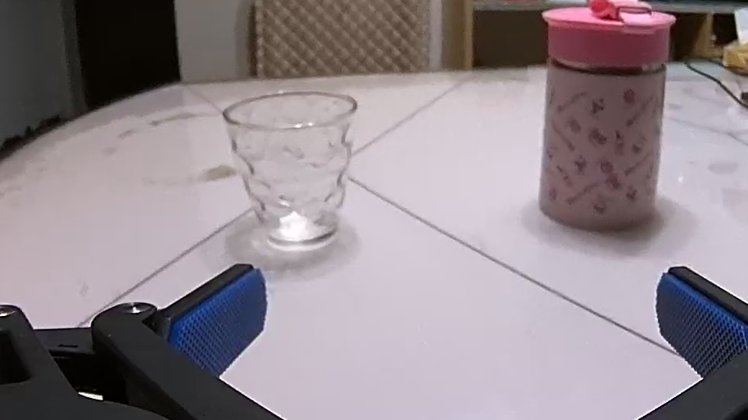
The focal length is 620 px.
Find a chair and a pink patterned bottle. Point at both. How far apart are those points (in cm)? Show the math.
Chair: pixel (338, 6), depth ≈ 142.0 cm
Pink patterned bottle: pixel (600, 147), depth ≈ 38.9 cm
Offset across the image ≈ 47.1 cm
Depth offset = 142.0 - 38.9 = 103.1 cm
Straight-line distance = √(offset across the image² + depth offset²) = √(47.1² + 103.1²) = 113.3 cm
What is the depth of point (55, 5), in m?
2.642
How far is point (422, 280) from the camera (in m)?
0.351
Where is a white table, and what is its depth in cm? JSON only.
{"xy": [458, 302], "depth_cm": 32.9}
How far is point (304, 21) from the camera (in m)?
1.408
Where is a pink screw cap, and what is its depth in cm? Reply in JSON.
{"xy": [607, 33], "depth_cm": 36.8}
